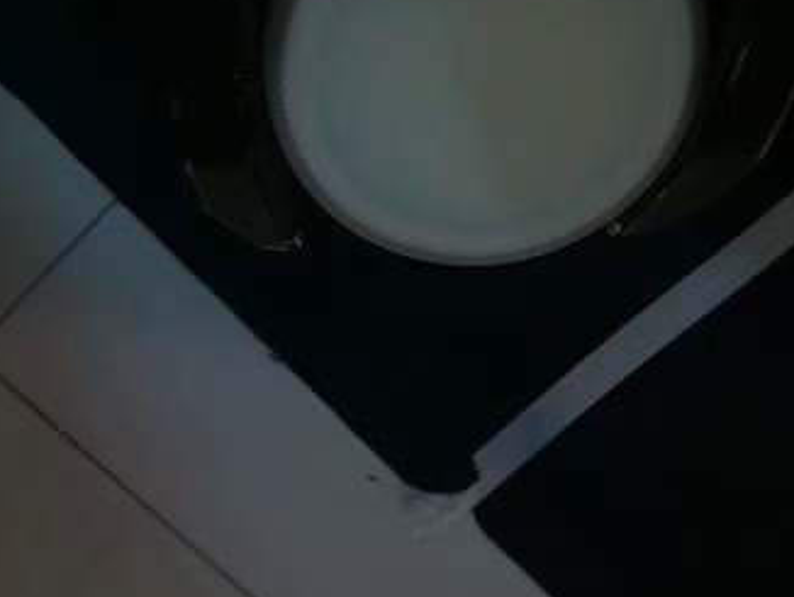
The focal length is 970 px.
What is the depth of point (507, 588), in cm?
87.6
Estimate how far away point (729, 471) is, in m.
0.823
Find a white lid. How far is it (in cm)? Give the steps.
Pixel: (485, 52)
Edge pixels: (278, 64), (692, 64)
Apparent size = 692 - 278 = 414 px
True size ~ 3.1 cm
Depth = focal length * true size / apparent size = 970 * 3.1 / 414 = 7.3 cm
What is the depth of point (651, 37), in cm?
7.0
